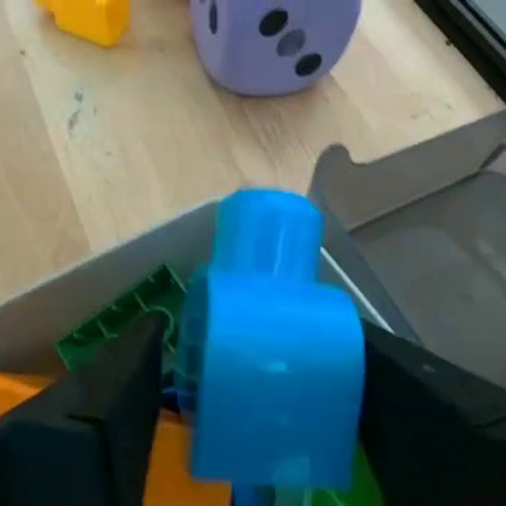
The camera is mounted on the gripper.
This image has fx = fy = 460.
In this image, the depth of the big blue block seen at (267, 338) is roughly 8 centimeters.
